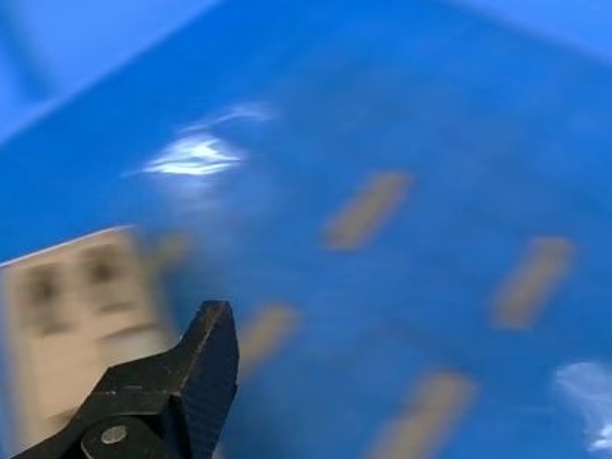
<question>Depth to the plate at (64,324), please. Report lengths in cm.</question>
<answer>21.3 cm.</answer>
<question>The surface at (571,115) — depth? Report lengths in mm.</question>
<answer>289 mm.</answer>
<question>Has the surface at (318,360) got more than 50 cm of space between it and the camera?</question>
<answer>No.</answer>
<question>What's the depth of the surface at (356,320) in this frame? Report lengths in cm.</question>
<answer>23.1 cm.</answer>
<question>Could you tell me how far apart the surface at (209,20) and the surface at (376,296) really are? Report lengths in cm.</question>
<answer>18.0 cm.</answer>
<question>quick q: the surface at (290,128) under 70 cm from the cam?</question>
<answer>Yes.</answer>
